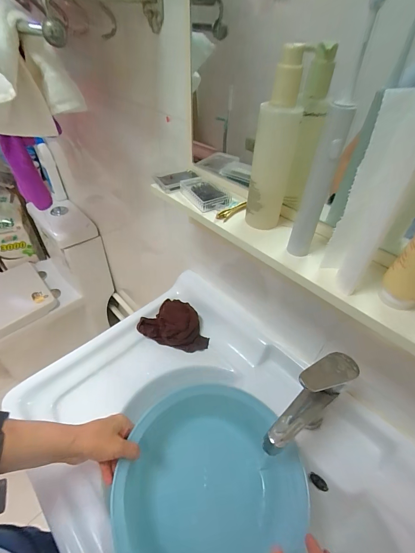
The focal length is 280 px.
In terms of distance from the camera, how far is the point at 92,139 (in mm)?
814

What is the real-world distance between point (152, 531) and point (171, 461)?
0.09 meters

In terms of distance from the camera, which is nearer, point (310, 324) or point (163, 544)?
point (163, 544)

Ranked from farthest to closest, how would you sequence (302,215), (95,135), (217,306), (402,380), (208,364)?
(95,135), (217,306), (208,364), (402,380), (302,215)

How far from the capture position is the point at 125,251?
1362mm

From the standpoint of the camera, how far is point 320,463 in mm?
476

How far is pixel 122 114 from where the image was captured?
2.046 feet

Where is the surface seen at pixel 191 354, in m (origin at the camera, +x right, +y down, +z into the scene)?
(-0.035, 0.171, 0.611)

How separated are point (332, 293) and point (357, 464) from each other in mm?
347

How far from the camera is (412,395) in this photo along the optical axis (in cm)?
44.6

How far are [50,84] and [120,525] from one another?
0.69 m

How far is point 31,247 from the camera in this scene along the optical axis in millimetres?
1624

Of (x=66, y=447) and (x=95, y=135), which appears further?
(x=95, y=135)

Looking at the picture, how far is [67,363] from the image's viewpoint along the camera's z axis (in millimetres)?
562

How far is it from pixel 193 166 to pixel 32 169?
549 mm

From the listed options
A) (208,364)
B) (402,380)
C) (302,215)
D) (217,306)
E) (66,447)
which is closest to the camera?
(302,215)

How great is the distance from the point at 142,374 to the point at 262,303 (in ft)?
0.96

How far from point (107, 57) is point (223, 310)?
575mm

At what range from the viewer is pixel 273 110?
29.7cm

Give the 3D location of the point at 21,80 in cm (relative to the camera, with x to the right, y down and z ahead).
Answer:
(-31.1, -32.8, 46.7)

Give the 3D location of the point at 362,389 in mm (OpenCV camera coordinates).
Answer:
(267, 195, 480)

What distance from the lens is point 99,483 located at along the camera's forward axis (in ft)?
1.41

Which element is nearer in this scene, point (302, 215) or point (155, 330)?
point (302, 215)
